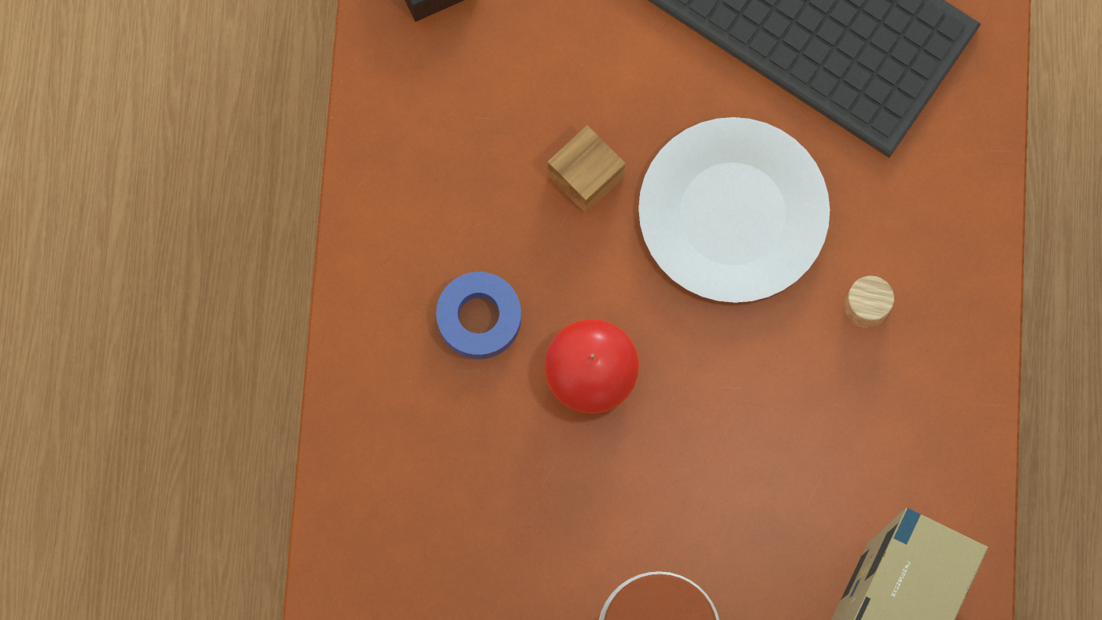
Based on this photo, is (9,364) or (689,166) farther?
(9,364)

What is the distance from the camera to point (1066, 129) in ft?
8.49

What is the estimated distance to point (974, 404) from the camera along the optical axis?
1.86m

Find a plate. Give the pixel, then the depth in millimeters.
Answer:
[734, 209], 1886 millimeters

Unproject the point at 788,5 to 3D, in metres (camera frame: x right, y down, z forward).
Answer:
(0.187, -0.240, 1.907)

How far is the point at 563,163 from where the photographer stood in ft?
6.09

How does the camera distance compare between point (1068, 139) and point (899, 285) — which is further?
point (1068, 139)

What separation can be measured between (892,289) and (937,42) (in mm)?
206

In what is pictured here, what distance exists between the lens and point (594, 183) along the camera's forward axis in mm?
1851

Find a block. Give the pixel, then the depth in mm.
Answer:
(586, 168), 1854 mm

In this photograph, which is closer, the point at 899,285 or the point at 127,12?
the point at 899,285

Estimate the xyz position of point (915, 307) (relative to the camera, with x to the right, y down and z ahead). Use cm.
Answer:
(28.2, -0.2, 187.3)

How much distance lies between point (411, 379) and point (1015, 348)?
46.6cm

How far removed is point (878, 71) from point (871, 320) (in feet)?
0.66

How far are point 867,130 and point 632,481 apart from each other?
1.084 ft

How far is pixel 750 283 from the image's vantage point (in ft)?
6.12

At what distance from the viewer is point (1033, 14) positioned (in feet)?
8.58

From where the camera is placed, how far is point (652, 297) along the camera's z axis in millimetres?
1876

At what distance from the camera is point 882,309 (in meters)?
1.84
